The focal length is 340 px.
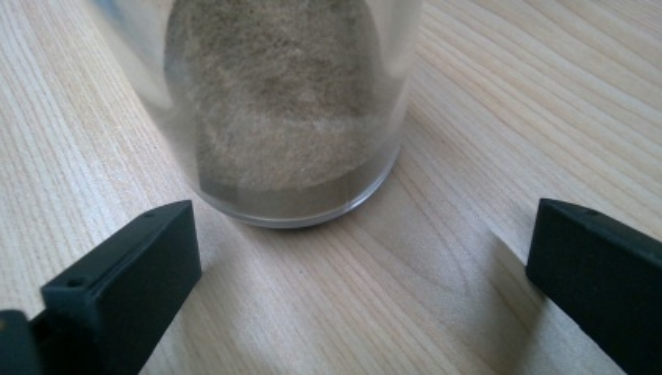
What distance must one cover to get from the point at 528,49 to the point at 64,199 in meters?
0.206

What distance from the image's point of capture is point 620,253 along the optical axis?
0.208ft

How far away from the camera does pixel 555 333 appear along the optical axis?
0.339ft

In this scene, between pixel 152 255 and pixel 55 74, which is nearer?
pixel 152 255

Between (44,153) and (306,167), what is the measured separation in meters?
0.109

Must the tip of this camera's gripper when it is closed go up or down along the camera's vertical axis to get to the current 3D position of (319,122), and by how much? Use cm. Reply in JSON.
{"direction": "up", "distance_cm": 2.2}

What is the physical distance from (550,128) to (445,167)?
0.167 ft

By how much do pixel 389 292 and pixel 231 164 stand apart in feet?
0.205

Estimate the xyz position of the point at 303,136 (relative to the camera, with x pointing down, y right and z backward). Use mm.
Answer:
(-12, -6, -83)

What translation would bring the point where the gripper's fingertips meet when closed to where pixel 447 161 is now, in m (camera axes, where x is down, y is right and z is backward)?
(-0.016, 0.036, -0.019)

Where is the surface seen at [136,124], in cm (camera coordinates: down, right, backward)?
(-2.5, -7.7, -13.5)

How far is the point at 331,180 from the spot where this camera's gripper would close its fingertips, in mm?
21

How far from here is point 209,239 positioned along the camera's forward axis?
0.114 metres

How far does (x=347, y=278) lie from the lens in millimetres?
109

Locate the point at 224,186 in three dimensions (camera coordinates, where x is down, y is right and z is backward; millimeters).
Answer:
(0, -29, -91)

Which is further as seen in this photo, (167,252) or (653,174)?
(653,174)

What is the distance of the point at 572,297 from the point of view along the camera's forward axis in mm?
76

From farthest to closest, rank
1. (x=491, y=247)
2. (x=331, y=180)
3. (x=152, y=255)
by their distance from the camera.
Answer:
1. (x=491, y=247)
2. (x=331, y=180)
3. (x=152, y=255)

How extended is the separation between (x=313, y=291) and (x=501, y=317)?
0.059 metres

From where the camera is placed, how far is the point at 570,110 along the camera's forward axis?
145 millimetres

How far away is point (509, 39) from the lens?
16.4 cm

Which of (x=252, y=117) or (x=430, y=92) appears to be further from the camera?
(x=430, y=92)

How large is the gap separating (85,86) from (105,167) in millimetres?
45

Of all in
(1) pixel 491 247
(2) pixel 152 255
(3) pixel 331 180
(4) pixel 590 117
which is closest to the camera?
(2) pixel 152 255

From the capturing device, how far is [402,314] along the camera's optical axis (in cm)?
10.5

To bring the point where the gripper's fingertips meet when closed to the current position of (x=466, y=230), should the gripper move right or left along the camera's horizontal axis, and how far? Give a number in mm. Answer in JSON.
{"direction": "right", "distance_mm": 38}

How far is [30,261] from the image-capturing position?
109 millimetres
